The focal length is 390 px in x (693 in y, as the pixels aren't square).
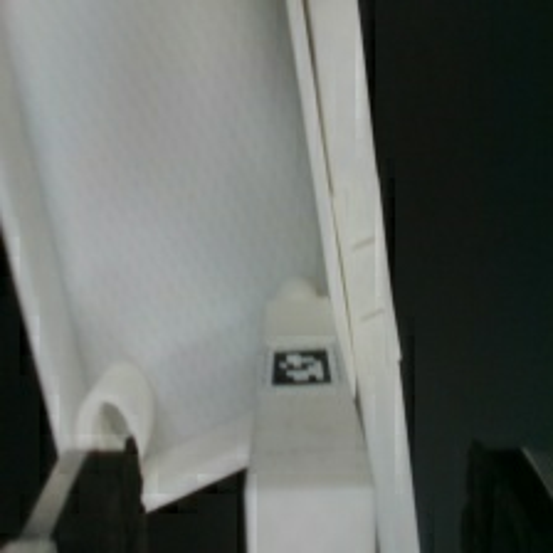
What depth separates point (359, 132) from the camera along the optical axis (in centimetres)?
18.0

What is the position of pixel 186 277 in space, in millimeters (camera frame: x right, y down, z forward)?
(-52, 2, 215)

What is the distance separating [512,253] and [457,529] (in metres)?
0.097

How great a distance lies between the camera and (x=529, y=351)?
0.221 metres

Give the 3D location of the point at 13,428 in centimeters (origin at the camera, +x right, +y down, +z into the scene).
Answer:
(-15.7, 5.2, 22.9)

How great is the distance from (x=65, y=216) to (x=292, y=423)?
16.0cm

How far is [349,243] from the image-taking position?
0.187m

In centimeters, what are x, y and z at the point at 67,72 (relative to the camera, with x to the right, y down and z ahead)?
(-10.9, -5.7, 20.1)

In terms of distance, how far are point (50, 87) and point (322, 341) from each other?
15.9 centimetres

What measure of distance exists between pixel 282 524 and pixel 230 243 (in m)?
0.130

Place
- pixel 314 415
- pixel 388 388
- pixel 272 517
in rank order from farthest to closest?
pixel 388 388 → pixel 314 415 → pixel 272 517

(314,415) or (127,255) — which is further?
(127,255)

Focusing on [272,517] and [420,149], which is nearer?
[272,517]

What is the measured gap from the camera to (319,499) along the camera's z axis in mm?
91

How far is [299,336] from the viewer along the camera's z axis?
0.517 ft

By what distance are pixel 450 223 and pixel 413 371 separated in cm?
5.0

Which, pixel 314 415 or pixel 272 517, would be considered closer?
pixel 272 517

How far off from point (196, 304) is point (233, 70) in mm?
74

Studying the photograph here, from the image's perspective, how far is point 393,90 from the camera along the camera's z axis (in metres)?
0.203

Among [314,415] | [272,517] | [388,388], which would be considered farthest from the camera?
[388,388]

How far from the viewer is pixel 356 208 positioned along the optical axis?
185 mm

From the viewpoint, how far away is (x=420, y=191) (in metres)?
0.209

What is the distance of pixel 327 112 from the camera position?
0.179 metres
